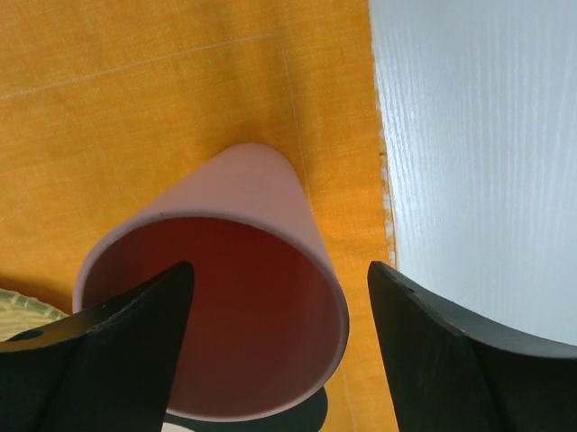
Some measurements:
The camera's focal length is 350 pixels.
Which way is the pink cup seen at x=234, y=190 from the fingertips, left or right, and how far?
13 mm to the left.
